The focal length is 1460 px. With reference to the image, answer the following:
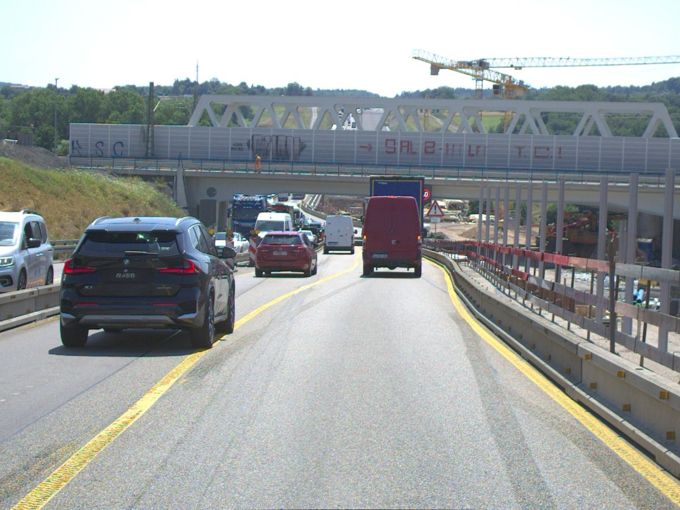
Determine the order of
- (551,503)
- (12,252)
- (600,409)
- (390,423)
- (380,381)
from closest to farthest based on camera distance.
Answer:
(551,503) < (390,423) < (600,409) < (380,381) < (12,252)

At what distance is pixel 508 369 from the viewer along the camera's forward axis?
15.9m

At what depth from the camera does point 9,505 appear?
7.86 metres

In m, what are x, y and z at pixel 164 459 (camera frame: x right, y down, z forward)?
(-1.14, 1.32, 9.44)

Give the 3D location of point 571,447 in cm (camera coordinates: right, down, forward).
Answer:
(165, 136, 1036)

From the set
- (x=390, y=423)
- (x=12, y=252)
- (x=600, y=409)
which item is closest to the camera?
(x=390, y=423)

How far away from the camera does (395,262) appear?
47025mm

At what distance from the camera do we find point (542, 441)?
10.6 meters

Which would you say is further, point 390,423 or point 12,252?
point 12,252

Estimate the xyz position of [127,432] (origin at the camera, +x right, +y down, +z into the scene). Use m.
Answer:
(-1.55, 1.29, 10.69)

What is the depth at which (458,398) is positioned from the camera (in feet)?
43.1

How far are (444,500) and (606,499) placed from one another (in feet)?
2.99

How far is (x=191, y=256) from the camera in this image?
16772mm

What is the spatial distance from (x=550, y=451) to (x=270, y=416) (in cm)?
258

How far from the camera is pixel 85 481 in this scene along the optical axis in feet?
28.4

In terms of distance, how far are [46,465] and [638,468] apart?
12.4 ft

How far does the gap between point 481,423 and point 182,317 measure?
6104 mm

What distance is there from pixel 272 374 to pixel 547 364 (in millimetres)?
3412

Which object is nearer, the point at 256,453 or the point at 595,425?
the point at 256,453

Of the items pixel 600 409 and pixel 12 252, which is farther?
pixel 12 252

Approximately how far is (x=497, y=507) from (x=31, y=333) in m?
12.9

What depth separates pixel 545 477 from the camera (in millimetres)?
8997

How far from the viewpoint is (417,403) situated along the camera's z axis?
12631 mm
